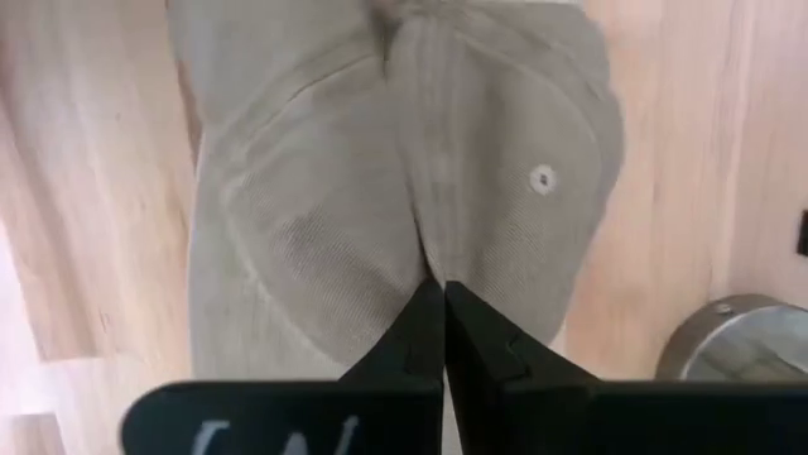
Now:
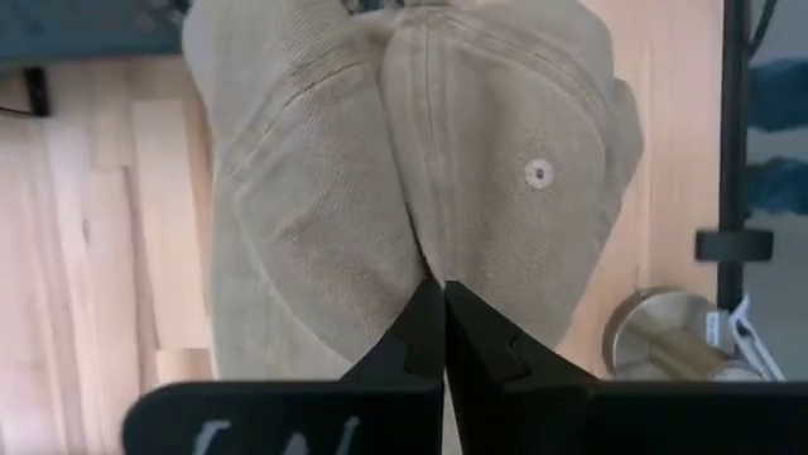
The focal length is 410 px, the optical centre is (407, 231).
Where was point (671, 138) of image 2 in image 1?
[779, 69]
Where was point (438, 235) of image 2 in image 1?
moved
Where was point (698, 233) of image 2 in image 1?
[803, 217]
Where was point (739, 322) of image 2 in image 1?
out of view
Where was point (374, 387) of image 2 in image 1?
on the gripper
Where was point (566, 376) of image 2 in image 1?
on the gripper
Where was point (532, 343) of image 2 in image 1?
on the gripper
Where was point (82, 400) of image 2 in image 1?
out of view
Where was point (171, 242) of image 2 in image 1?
out of view
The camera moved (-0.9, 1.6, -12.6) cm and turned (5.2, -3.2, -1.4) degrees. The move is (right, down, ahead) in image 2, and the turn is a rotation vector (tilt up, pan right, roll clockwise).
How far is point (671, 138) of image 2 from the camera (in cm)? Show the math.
Match in image 1: (779, 69)
Lens distortion: small
Without the rotation = (779, 69) rotated by (-5.2, 3.2, 1.4) degrees = (814, 113)
Disparity in x = 814 - 671 = 143 px
Pixels from centre = 814 - 407 = 407 px
Depth = (focal length · move right - pixels from centre · move ahead) / disparity = (410 · (-0.9) - 407 · (-12.6)) / 143 = (-369 - (-5128.2)) / 143 = 4759.2 / 143 = 33.3 cm
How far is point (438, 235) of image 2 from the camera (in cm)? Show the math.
Match in image 1: it moved, so can't triangulate
Depth ≈ 14.2 cm
